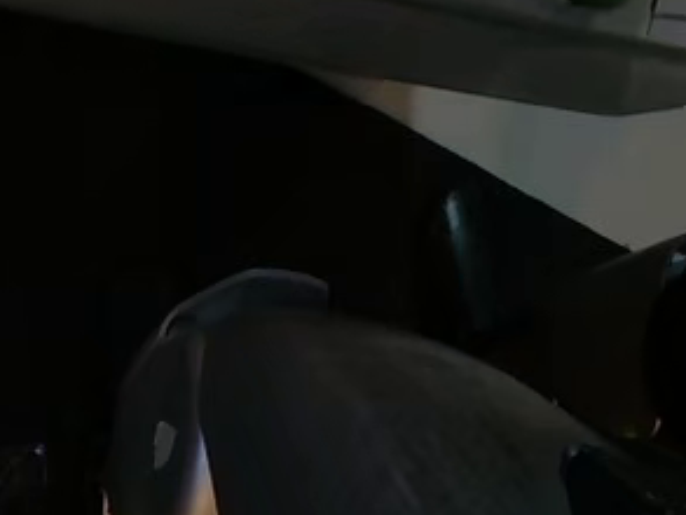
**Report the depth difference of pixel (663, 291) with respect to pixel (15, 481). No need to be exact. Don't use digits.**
thirty-one centimetres

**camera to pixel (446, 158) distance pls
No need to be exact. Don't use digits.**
sixty-nine centimetres

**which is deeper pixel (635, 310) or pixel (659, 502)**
pixel (635, 310)

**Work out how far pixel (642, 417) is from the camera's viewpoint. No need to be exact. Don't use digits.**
forty-one centimetres

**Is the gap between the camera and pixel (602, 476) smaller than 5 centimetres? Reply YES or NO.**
NO

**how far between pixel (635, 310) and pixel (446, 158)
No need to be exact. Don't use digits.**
twenty-nine centimetres

